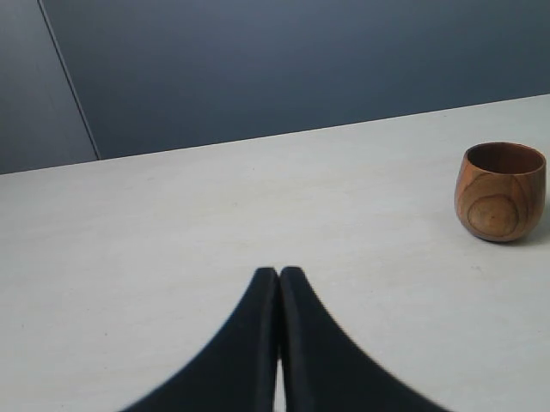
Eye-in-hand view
Question: Quick one: fingertip distance to the cup located at column 501, row 182? [meters]
Answer: approximately 0.310 m

